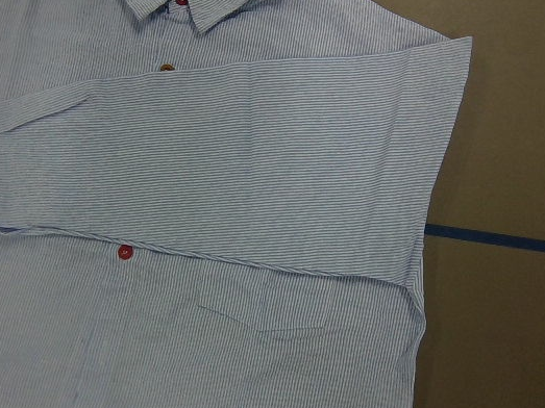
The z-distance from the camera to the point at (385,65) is 44 centimeters.
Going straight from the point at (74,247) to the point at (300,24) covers 29 centimeters.
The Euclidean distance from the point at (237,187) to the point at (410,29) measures 21 centimeters.
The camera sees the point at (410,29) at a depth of 44 centimeters.
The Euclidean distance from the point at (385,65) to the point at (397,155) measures 9 centimeters.
